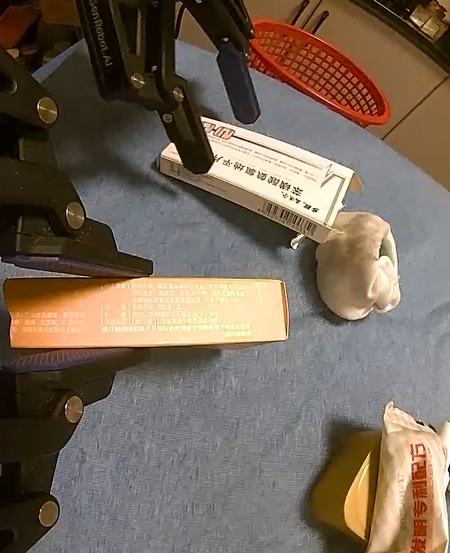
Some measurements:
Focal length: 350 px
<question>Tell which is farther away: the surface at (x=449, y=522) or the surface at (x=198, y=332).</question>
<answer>The surface at (x=449, y=522), by depth.</answer>
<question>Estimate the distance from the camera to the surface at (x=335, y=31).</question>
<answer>Looks like 70.0 cm.</answer>
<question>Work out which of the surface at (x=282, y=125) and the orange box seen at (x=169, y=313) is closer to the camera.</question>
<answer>The orange box seen at (x=169, y=313).</answer>
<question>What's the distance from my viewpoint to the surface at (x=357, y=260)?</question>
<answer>Around 18.5 cm.</answer>
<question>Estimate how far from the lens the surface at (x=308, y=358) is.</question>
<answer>That's 19.6 cm.</answer>
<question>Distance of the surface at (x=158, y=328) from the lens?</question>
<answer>It's about 11.0 cm away.</answer>
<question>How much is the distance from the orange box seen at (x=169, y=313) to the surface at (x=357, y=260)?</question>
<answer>Around 11.9 cm.</answer>
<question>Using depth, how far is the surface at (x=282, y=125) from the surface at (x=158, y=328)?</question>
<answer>I get 22.8 cm.</answer>
